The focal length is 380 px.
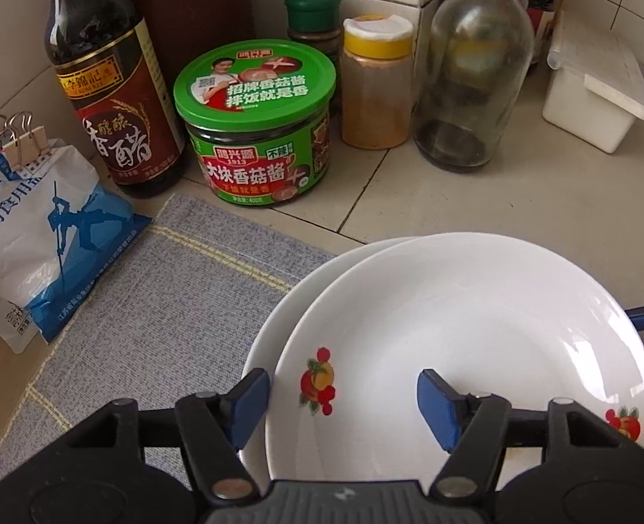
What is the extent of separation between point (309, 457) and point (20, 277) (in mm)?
205

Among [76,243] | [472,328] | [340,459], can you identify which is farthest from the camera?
[76,243]

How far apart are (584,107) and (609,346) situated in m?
0.246

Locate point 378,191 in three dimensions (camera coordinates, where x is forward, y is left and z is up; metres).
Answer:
(0.261, -0.039, 0.049)

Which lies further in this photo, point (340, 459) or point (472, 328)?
point (472, 328)

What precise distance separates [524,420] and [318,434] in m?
0.080

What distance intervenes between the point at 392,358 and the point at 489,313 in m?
0.051

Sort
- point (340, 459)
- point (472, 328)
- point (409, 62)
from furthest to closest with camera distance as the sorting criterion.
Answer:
point (409, 62)
point (472, 328)
point (340, 459)

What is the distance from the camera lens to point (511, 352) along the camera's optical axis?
15.8cm

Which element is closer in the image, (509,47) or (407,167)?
(509,47)

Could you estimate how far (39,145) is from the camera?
194 mm

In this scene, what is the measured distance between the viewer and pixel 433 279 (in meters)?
0.166

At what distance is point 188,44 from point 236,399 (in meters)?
0.244

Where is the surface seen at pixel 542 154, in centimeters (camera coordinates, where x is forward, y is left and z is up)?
(28.3, -19.1, 9.7)

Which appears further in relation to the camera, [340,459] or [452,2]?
[452,2]

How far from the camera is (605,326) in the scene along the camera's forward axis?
0.143m

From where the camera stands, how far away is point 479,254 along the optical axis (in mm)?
165

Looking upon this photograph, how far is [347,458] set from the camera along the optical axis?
0.443 ft

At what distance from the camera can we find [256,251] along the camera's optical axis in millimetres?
234

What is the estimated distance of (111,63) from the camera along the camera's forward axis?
17.6 centimetres

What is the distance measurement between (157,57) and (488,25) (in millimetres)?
213

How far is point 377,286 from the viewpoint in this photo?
0.161 m

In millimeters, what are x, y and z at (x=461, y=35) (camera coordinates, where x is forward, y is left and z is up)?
(185, -79, 135)
